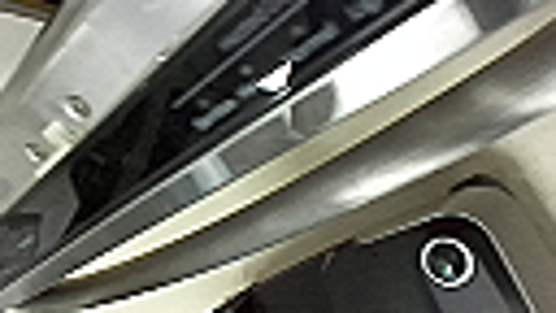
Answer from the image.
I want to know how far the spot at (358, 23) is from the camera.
14.4 centimetres

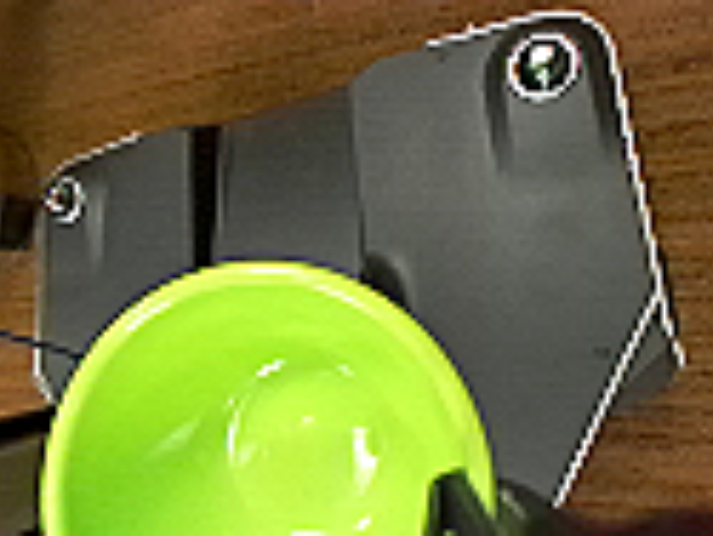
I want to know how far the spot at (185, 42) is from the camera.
85.2 centimetres

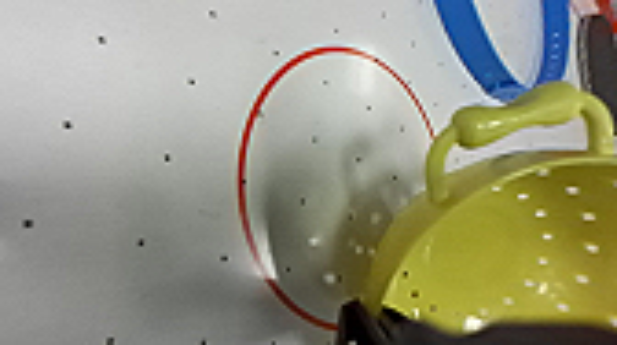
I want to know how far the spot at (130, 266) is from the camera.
10.4 centimetres

